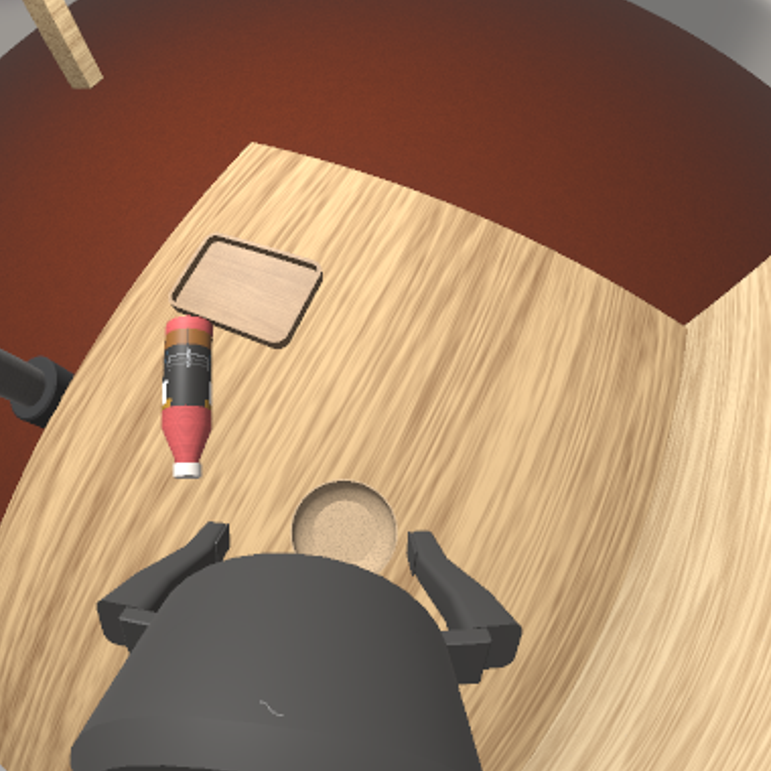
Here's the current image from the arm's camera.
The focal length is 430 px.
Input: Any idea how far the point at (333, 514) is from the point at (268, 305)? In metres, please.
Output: ~0.25 m
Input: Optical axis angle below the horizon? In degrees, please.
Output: ~71°
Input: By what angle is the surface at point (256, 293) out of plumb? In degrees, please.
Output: ~90°
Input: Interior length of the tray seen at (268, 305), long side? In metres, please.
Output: ~0.16 m
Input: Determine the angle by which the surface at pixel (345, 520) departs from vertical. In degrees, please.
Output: ~90°
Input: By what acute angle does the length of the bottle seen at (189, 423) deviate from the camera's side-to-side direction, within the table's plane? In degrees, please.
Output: ~83°
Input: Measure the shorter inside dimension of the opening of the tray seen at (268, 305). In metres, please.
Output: ~0.10 m
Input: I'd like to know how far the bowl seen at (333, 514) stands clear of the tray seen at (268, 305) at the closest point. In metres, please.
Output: ~0.16 m
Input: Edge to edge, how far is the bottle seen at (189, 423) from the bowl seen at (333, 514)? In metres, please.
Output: ~0.10 m
